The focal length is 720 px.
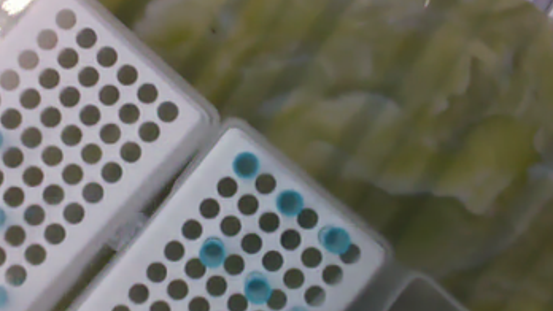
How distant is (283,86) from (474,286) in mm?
128

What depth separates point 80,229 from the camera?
0.27m

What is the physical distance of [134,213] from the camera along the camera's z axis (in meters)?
0.28

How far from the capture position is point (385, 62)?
33.7cm

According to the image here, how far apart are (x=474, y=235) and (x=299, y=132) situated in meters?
0.09

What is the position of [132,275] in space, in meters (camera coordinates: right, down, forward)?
(-0.055, 0.046, 0.274)

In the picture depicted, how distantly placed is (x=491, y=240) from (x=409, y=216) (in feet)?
0.13

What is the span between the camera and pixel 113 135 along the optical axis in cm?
27.4

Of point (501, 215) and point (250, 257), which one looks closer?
point (250, 257)

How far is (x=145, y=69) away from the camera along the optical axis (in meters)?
0.27

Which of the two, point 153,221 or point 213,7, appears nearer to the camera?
point 153,221

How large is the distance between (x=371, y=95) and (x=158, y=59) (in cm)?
10.7

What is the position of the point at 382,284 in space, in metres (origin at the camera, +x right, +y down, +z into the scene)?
(0.049, 0.060, 0.333)

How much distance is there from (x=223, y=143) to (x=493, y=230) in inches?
5.58

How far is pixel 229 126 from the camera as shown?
1.086ft

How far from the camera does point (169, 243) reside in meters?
0.28

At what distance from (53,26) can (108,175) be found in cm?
6.1

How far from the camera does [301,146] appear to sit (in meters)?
0.33

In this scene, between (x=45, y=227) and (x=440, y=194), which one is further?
(x=440, y=194)

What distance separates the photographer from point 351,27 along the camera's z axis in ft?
1.10

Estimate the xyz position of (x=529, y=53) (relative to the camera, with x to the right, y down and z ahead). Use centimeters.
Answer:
(11.7, -4.8, 34.2)
